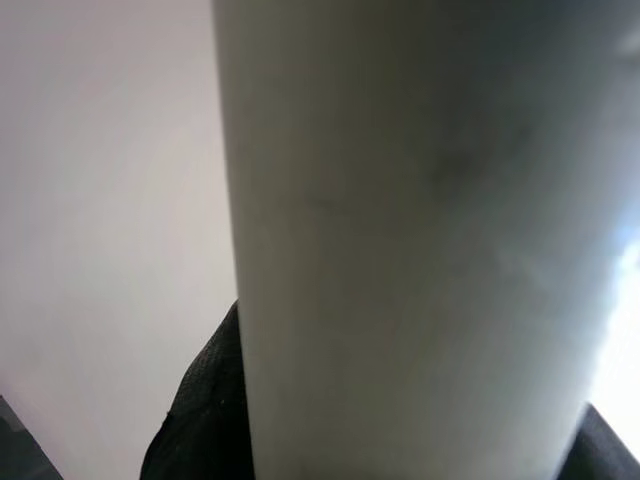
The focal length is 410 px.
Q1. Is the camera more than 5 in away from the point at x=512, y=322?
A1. Nope

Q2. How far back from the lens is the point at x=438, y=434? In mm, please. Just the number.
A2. 54

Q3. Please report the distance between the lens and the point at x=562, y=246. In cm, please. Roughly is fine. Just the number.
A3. 5

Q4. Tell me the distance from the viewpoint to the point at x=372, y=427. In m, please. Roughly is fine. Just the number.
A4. 0.05

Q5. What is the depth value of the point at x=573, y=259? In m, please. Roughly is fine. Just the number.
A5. 0.06

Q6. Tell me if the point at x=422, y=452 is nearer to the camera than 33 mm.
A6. Nope

